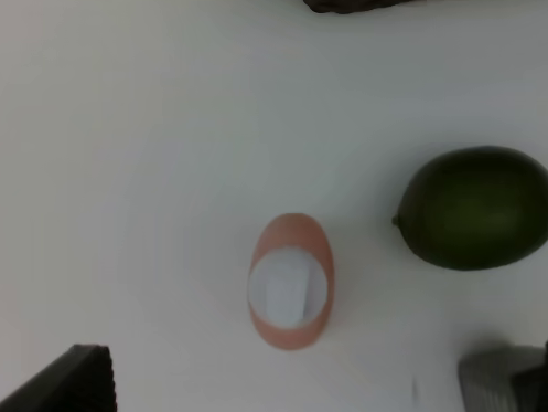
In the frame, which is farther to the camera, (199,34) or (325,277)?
(199,34)

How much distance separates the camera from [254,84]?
1.193 feet

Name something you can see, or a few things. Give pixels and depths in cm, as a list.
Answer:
- pink bottle (291,295): 22.5 cm
- green fruit (481,207): 29.0 cm

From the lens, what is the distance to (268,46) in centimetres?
36.7

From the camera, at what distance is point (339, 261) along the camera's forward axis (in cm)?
34.2

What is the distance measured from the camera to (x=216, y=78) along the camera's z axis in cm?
36.6

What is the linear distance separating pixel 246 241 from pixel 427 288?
0.311 ft

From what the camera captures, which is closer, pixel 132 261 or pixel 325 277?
pixel 325 277

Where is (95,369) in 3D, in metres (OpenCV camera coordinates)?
(-0.028, 0.025, 0.107)

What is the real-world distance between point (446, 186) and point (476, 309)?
0.246 feet

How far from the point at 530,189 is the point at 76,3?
26.2cm

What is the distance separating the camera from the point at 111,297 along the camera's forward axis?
34.6 cm

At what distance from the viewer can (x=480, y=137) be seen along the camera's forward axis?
0.349 metres

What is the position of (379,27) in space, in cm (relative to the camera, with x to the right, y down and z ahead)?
(5.8, -9.8, 36.4)

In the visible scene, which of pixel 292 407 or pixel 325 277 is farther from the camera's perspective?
pixel 292 407

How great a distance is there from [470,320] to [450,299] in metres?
0.014

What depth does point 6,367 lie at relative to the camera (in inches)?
13.51

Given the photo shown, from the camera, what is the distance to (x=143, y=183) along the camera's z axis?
35.7 cm
